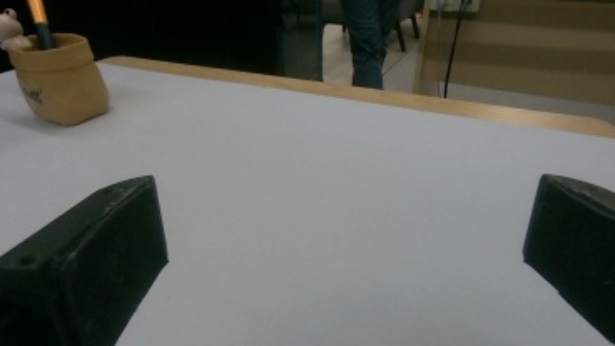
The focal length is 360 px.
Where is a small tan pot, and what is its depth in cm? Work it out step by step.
Position in the image: (64, 91)
Endpoints: (22, 92), (93, 63)
Size in the image = sqrt((93 - 22)^2 + (92 - 63)^2) = 77 px
Physical size: about 7.7 cm
Distance = focal length * physical size / size in the image = 360 * 7.7 / 77 = 36.0 cm
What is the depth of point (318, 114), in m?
0.40
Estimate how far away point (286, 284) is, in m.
0.21
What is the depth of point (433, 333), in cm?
17.9
